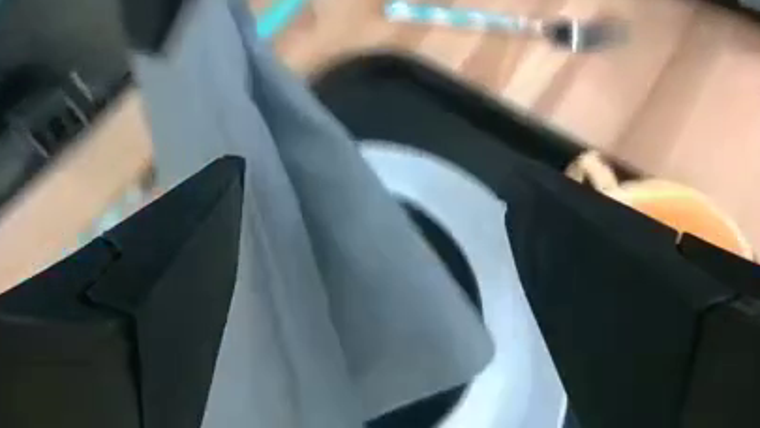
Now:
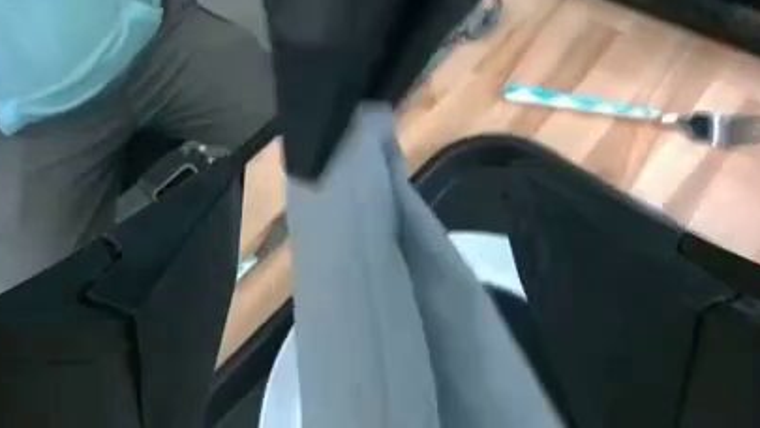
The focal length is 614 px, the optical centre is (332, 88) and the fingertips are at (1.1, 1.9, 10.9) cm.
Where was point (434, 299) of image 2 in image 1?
[301, 154]
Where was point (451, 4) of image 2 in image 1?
out of view
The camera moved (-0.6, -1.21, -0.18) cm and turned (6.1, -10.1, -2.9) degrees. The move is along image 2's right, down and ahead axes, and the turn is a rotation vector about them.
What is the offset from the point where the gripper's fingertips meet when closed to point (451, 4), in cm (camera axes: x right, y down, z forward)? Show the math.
In image 1: out of view, so can't triangulate
Depth by eye ≈ 14.3 cm
Right of the camera = (x - centre x) * depth / focal length = (451 - 332) * 14.3 / 614 = 2.8 cm
Down from the camera = (y - centre y) * depth / focal length = (4 - 88) * 14.3 / 614 = -2.0 cm
Offset = (right, down, depth) - fingertips = (2.8, -2.0, 14.3) - (1.1, 1.9, 10.9) = (1.7, -3.9, 3.4) cm
Between the fingers? no
